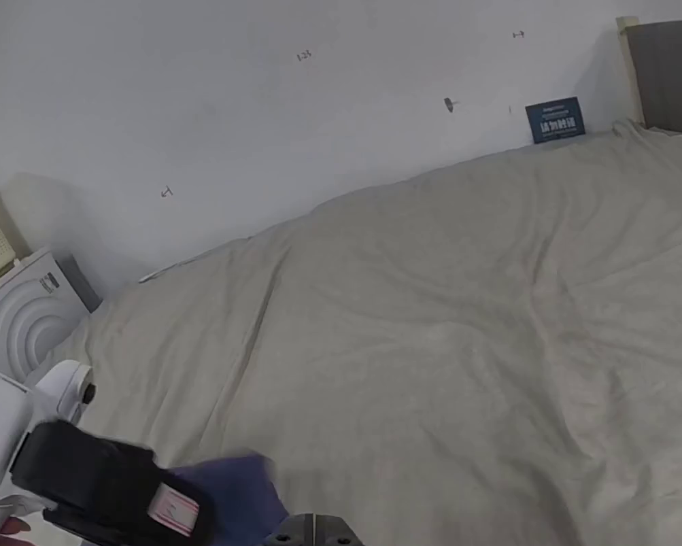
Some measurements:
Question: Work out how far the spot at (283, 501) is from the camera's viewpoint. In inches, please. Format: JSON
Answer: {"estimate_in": 11.4}

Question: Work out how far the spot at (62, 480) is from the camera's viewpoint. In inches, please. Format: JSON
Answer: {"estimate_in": 5.1}

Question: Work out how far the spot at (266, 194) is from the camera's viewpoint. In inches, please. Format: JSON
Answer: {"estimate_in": 49.9}

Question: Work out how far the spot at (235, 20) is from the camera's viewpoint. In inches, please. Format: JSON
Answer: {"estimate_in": 40.2}

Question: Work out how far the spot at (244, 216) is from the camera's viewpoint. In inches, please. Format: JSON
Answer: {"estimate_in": 51.6}

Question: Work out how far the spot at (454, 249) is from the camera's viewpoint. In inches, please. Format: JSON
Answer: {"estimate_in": 22.9}

